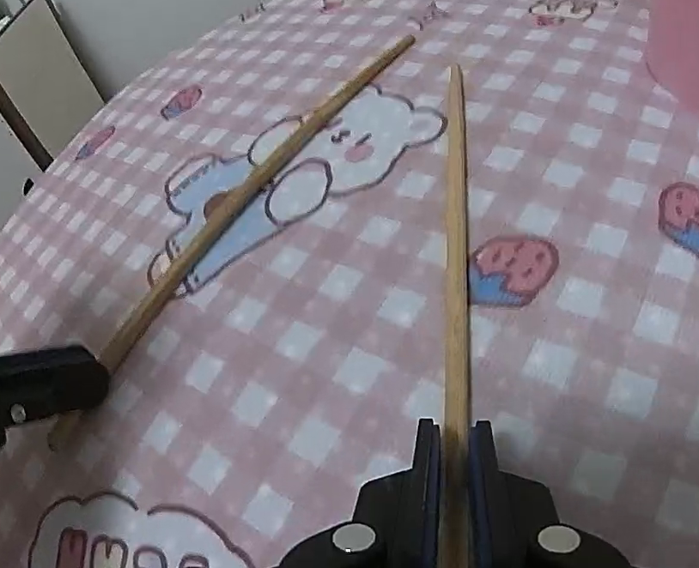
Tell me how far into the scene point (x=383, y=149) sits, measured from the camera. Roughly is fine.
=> It's 211 mm away.
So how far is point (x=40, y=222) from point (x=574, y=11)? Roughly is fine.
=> Just about 322 mm.
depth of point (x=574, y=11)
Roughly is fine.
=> I'd estimate 247 mm.
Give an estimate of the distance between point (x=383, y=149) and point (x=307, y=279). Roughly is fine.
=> Roughly 67 mm in a straight line.
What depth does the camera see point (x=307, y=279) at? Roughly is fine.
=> Close to 180 mm.
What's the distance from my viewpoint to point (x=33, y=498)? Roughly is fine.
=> Maybe 162 mm.
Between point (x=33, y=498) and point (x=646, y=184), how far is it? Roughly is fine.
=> They're about 250 mm apart.
